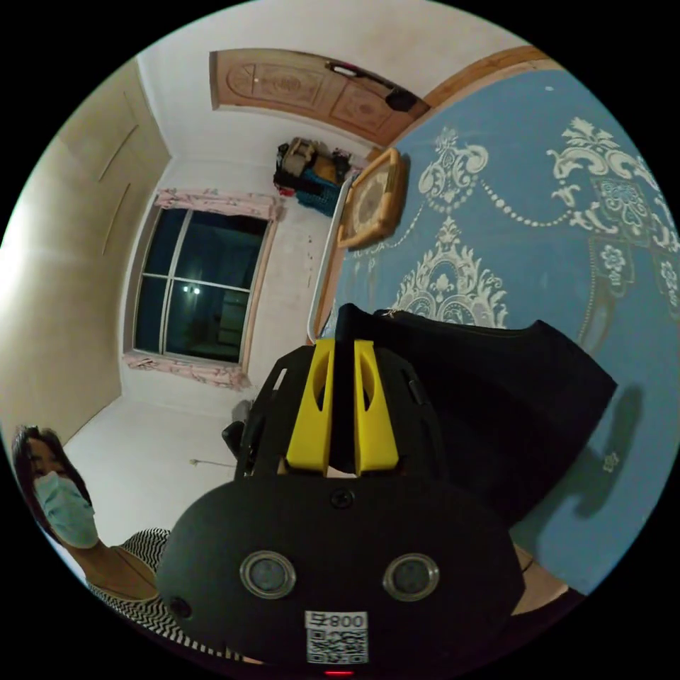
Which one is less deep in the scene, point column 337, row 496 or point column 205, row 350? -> Point column 337, row 496.
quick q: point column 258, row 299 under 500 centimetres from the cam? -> Yes.
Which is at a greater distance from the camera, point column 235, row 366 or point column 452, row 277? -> Point column 235, row 366.
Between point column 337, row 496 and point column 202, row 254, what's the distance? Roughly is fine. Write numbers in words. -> Three hundred fifty-seven centimetres.
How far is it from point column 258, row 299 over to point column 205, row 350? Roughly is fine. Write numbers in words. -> One hundred twenty-seven centimetres.
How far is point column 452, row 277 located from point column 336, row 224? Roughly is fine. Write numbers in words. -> Sixty-seven centimetres.
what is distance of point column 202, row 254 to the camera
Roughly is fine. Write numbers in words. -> Two hundred forty-four centimetres.
